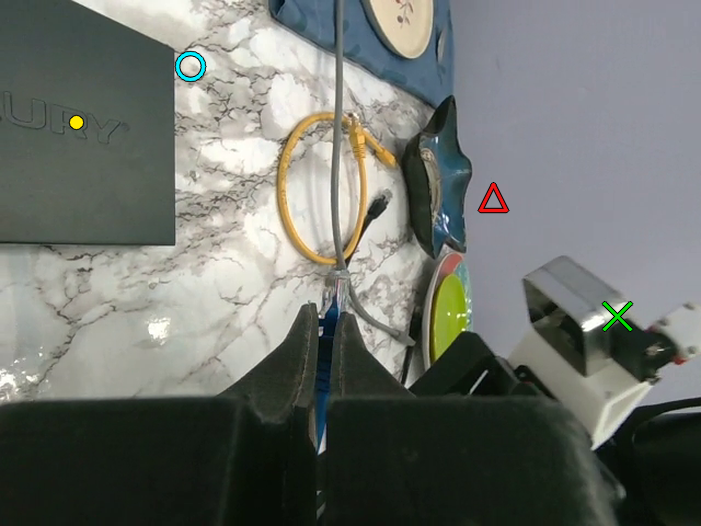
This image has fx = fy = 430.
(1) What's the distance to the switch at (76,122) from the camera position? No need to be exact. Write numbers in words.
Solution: Seventeen centimetres.
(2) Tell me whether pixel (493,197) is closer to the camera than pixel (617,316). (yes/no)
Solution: No.
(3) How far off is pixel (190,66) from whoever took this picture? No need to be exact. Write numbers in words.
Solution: Twenty-five centimetres.
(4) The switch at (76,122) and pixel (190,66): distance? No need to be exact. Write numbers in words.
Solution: Ten centimetres.
